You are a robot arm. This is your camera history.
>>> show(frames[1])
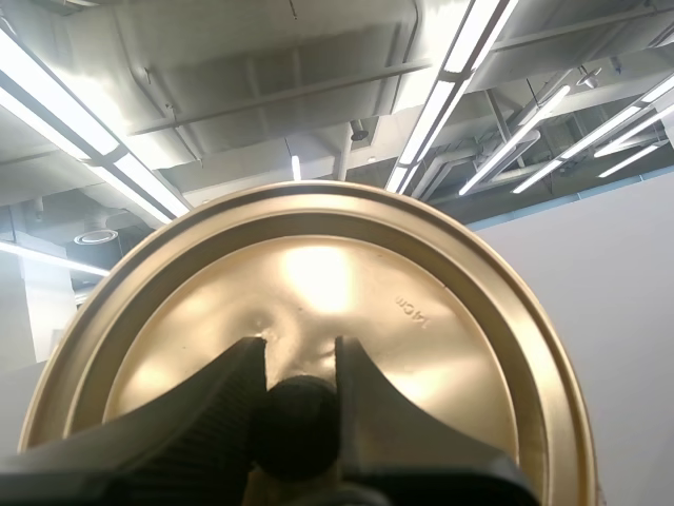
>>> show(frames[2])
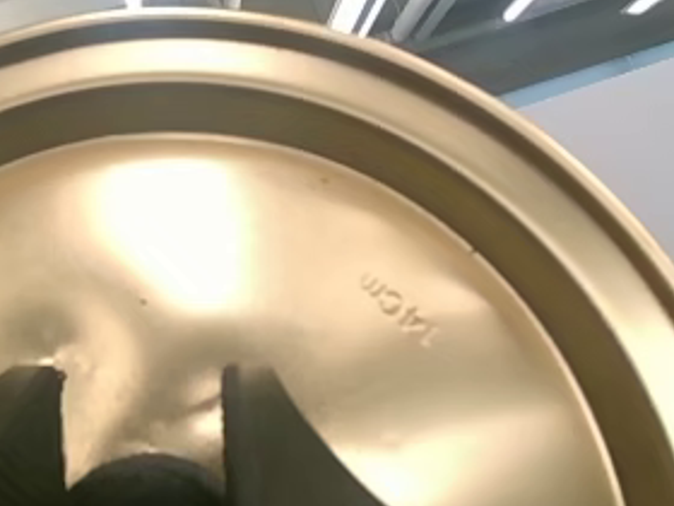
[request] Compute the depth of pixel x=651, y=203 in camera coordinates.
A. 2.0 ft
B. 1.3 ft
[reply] A
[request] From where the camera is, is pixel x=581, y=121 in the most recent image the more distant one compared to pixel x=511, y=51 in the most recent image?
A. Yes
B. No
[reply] B
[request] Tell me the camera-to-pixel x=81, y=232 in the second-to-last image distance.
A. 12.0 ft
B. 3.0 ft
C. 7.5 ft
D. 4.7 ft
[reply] A
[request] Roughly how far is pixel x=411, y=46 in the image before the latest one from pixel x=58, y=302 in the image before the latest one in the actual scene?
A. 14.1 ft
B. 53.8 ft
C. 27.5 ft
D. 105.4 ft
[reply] A
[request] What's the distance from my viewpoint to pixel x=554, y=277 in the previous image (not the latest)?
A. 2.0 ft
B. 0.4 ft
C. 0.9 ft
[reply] A
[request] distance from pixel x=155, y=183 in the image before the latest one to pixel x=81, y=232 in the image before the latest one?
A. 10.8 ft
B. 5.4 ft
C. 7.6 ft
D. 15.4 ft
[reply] B
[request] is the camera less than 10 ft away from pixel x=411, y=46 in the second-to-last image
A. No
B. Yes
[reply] B
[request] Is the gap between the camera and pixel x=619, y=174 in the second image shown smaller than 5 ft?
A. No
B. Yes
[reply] B
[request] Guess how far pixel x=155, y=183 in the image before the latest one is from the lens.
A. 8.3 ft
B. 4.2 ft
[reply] A
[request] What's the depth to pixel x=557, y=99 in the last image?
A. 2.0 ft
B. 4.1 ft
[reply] A
